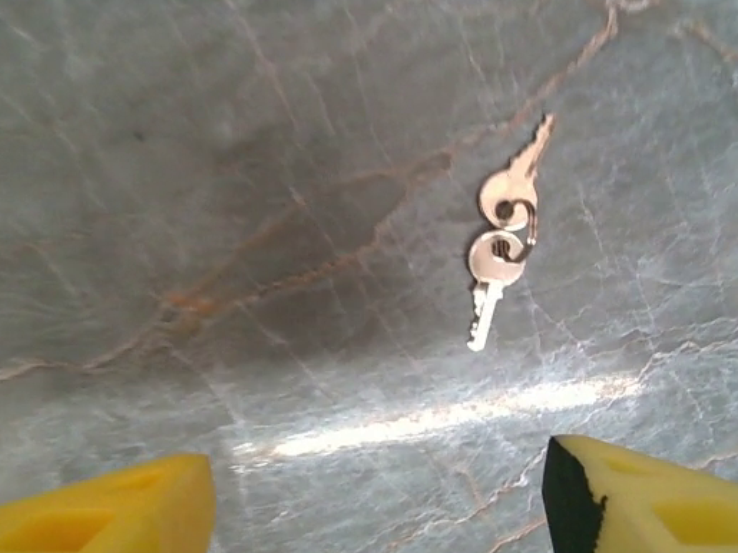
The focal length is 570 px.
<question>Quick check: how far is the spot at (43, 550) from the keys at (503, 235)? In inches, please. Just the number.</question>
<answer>4.3</answer>
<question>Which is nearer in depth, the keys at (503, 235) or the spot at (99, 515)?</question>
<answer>spot at (99, 515)</answer>
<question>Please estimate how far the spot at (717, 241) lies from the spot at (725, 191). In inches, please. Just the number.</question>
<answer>0.5</answer>
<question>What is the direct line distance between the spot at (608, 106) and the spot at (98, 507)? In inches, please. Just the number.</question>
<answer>5.3</answer>
